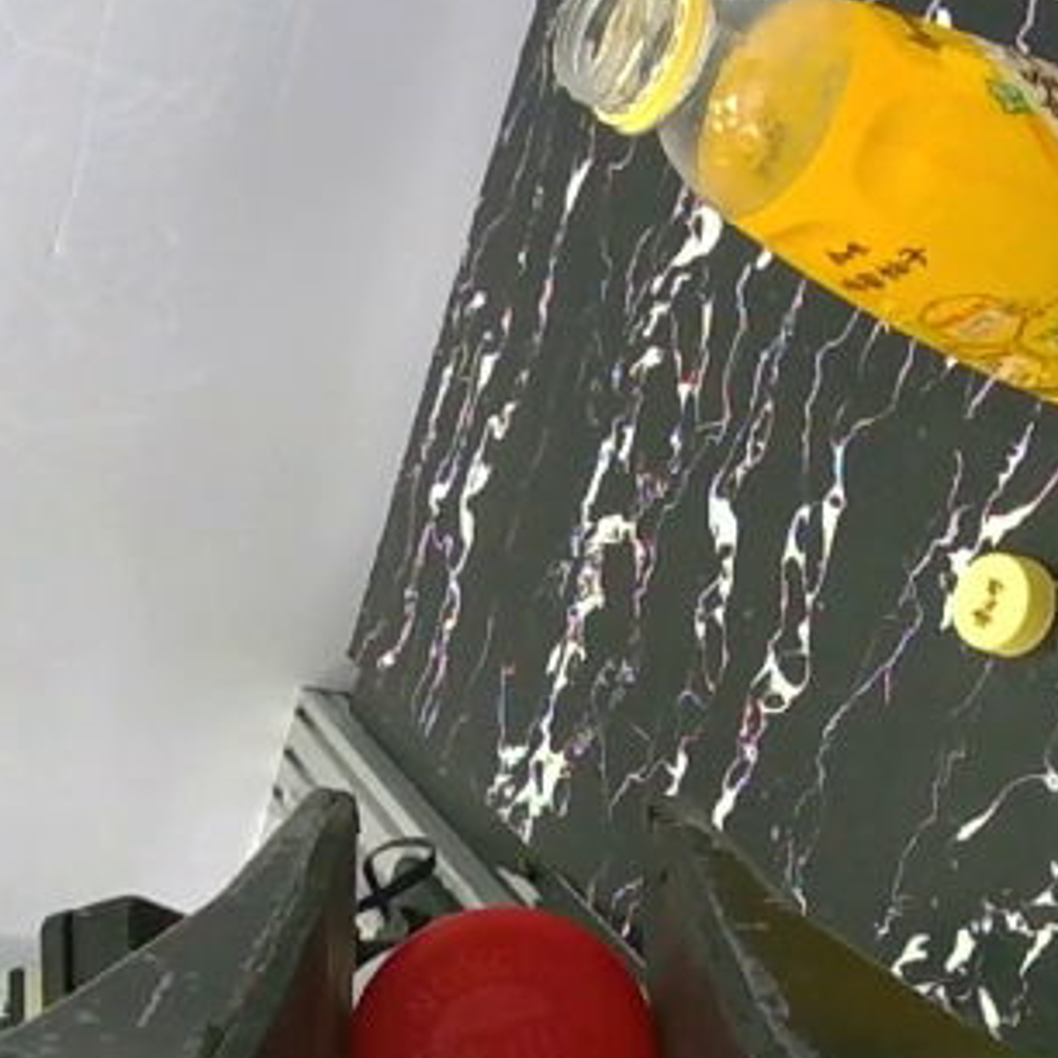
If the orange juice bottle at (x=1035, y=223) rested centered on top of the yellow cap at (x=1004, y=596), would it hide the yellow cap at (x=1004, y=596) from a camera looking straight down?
yes

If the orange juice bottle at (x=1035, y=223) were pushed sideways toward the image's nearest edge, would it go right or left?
right

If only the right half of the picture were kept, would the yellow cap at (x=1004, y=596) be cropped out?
no

